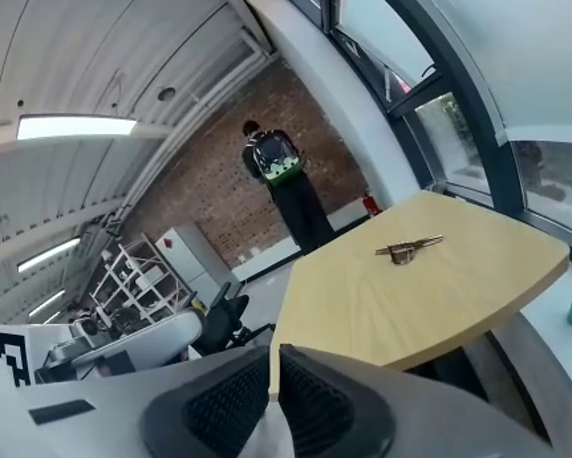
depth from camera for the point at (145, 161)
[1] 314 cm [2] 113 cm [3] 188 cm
[1]
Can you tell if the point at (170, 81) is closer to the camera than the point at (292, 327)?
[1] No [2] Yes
[1]
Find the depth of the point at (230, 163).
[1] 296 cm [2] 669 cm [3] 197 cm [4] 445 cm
[1]
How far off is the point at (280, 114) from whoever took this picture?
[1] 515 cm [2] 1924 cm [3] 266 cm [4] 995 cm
[3]
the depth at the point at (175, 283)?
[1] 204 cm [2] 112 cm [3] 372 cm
[3]
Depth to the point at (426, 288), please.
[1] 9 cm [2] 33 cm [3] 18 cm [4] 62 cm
[2]
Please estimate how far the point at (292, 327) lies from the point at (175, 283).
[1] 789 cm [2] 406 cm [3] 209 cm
[2]
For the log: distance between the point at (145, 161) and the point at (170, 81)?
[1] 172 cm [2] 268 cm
[1]
